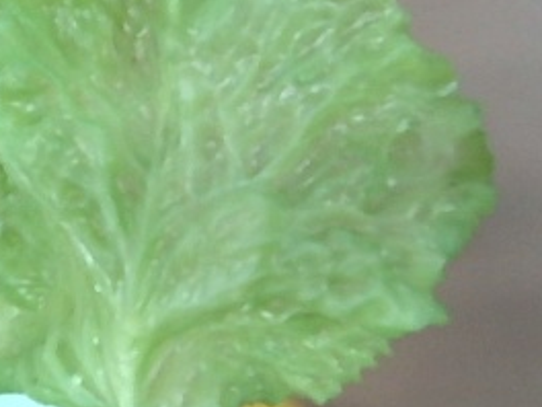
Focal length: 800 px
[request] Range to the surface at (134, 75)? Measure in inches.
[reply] 5.9 inches
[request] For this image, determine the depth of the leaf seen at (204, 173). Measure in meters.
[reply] 0.153 meters
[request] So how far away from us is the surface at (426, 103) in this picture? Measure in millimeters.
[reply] 165 millimeters
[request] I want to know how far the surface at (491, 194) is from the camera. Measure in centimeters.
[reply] 17.3 centimeters
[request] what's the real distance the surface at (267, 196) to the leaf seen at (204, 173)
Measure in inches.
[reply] 0.5 inches
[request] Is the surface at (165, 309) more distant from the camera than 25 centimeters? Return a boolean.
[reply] False
